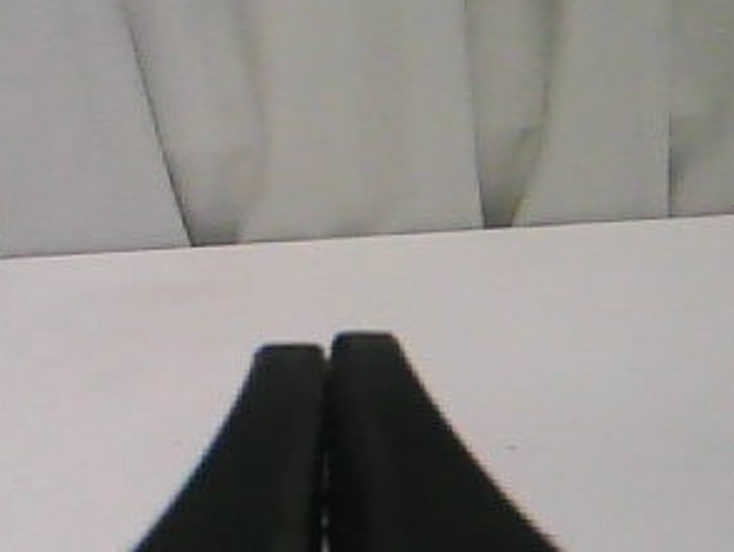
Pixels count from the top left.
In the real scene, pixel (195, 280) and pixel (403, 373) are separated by 23.8 in, point to point.
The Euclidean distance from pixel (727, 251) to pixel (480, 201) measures 5.8 in.
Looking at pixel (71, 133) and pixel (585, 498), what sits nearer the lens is pixel (585, 498).
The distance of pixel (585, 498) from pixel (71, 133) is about 13.6 in.
